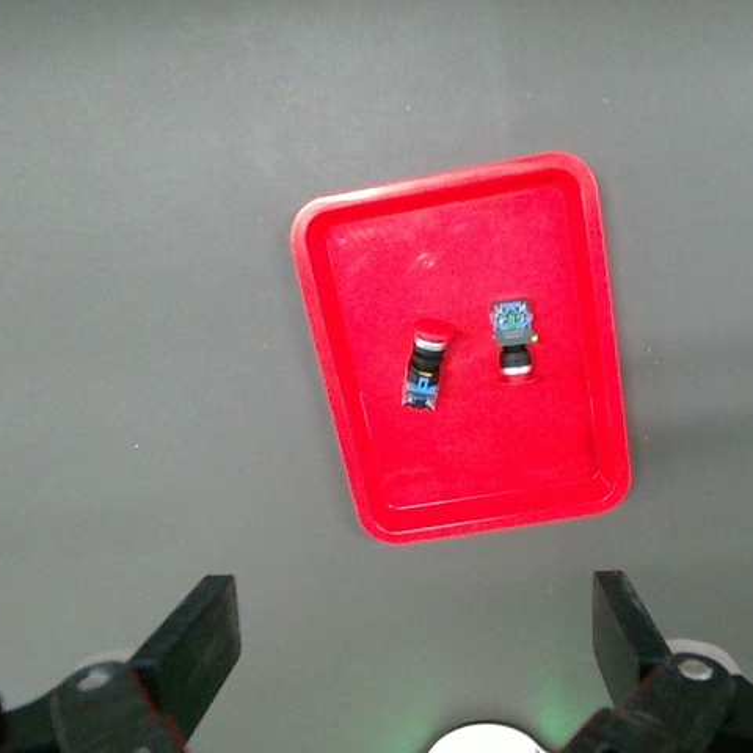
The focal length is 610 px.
**tcp to the red tray seen at 505,455 along the approach axis, how far**
About 434 mm along the axis.

**Is the red tray seen at 505,455 located at the right of the gripper, in this picture?**
Yes.

